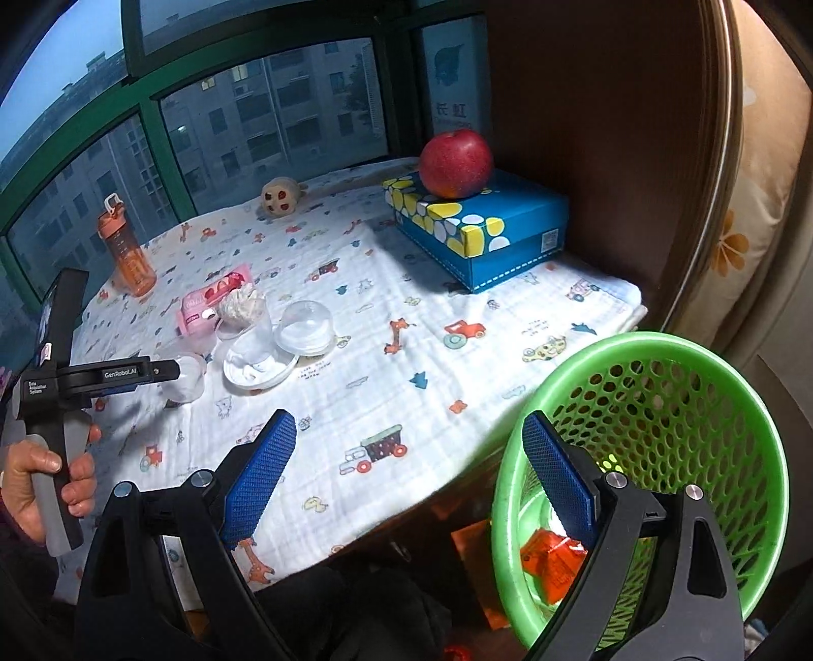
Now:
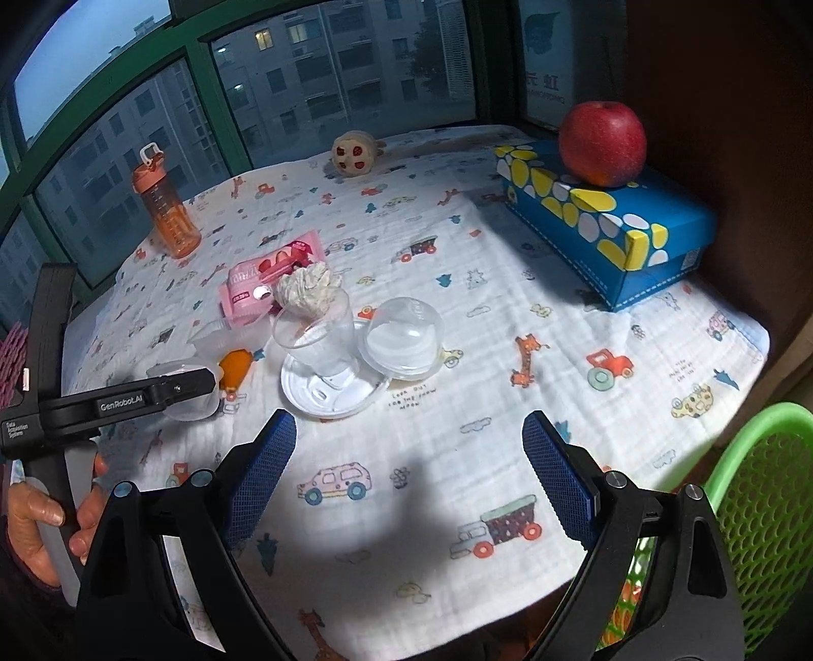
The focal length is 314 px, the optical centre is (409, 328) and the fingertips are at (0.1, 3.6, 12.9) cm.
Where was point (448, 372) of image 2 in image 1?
[339, 351]
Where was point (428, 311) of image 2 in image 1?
[321, 308]
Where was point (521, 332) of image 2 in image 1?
[394, 317]
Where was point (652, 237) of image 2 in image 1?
[486, 228]
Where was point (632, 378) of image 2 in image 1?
[484, 337]
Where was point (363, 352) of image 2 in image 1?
[278, 342]
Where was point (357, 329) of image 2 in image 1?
[275, 328]
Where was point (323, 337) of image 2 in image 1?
[252, 337]
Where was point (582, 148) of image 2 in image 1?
[431, 172]
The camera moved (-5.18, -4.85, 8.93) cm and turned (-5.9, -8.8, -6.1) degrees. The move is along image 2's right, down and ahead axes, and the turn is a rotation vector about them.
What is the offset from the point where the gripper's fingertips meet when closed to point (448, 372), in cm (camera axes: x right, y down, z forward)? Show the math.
In image 1: (339, 351)
Lens distortion: small
Corrected for the turn = (339, 351) rotated by (5.9, 8.8, 6.1) degrees = (388, 314)
Parallax in x = 388 − 448 = -60 px
Pixels from centre = 388 − 409 = -21 px
Depth = (focal length × move right − pixels from centre × move ahead) ÷ parallax = (314 × (-5.18) − (-21) × 8.93) ÷ (-60) = (-1626.52 − (-187.53)) ÷ (-60) = -1438.99 ÷ (-60) = 24.0 cm
Right of the camera = (x − centre x) × depth ÷ focal length = (448 − 409) × 24.0 ÷ 314 = 3.0 cm
Down from the camera = (y − centre y) × depth ÷ focal length = (372 − 328) × 24.0 ÷ 314 = 3.4 cm
From the fingertips = (right, down, depth) − fingertips = (3.0, 3.4, 24.0) − (0.1, 3.6, 12.9) = (2.9, -0.2, 11.1) cm
Is that point where the fingertips would close? no
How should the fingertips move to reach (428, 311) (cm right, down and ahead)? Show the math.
In image 1: (321, 308)
Lens distortion: small
Corrected for the turn = (321, 308) rotated by (5.9, 8.8, 6.1) degrees = (375, 270)
Parallax in x = 375 − 428 = -53 px
Pixels from centre = 375 − 409 = -34 px
Depth = (focal length × move right − pixels from centre × move ahead) ÷ parallax = (314 × (-5.18) − (-34) × 8.93) ÷ (-53) = (-1626.52 − (-303.62)) ÷ (-53) = -1322.9 ÷ (-53) = 25.0 cm
Right of the camera = (x − centre x) × depth ÷ focal length = (428 − 409) × 25.0 ÷ 314 = 1.5 cm
Down from the camera = (y − centre y) × depth ÷ focal length = (311 − 328) × 25.0 ÷ 314 = -1.4 cm
From the fingertips = (right, down, depth) − fingertips = (1.5, -1.4, 25.0) − (0.1, 3.6, 12.9) = (1.4, -5.0, 12.1) cm
Is that point where the fingertips would close? no
